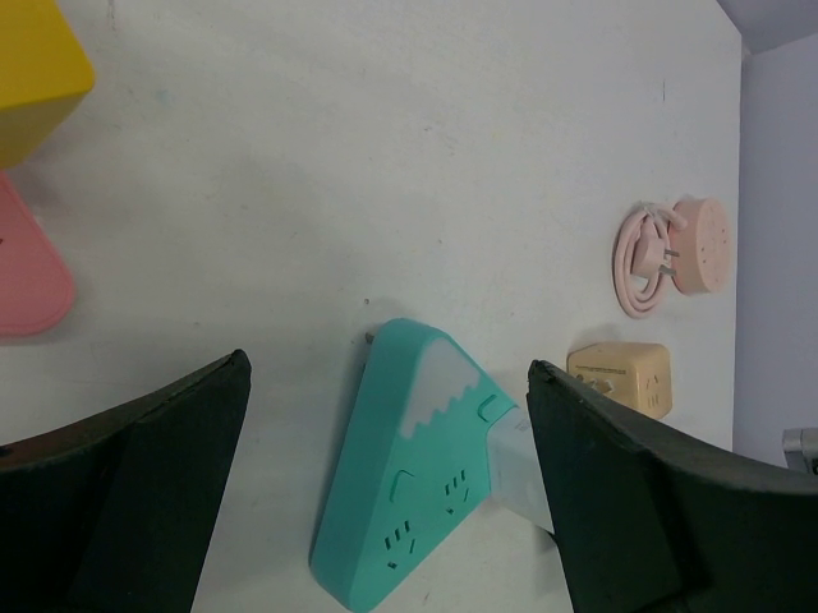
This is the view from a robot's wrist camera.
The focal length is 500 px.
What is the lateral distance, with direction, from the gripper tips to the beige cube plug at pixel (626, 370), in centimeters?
My estimate is 16.0 centimeters right.
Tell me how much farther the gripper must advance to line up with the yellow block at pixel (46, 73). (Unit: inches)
Something like 0.8 inches.
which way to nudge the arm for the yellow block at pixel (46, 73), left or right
Going by the photo, left.
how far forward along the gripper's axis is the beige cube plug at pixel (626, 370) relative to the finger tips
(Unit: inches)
4.4 inches or so.
